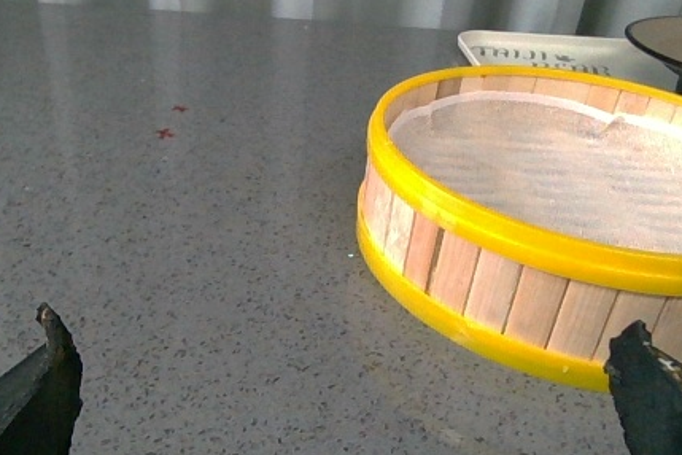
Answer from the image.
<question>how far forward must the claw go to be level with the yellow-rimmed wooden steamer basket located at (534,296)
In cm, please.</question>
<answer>12.8 cm</answer>
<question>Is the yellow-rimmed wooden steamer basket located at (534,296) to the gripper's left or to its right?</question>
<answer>Right</answer>
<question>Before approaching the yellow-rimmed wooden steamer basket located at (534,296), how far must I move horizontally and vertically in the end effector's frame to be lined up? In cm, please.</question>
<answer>9.3 cm right, 8.8 cm down</answer>
